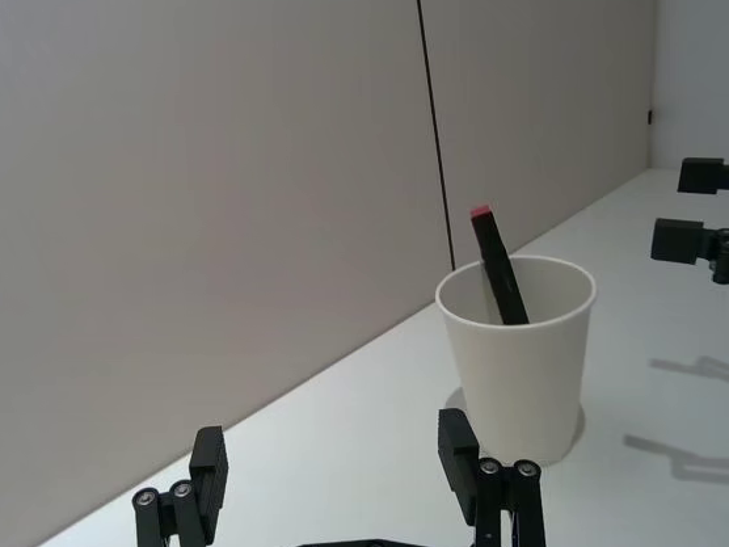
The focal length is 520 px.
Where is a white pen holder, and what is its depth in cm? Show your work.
Position in the image: (518, 370)
Edges: (455, 360), (584, 360)
Apparent span = 584 − 455 = 129 px
Actual span ≈ 7.1 cm
Depth = focal length × actual span / apparent span = 520 × 7.1 / 129 = 28.6 cm
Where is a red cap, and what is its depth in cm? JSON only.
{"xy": [480, 211], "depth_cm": 34.3}
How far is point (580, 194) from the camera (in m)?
0.667
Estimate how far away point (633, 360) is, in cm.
39.5
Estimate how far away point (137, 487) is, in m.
0.386
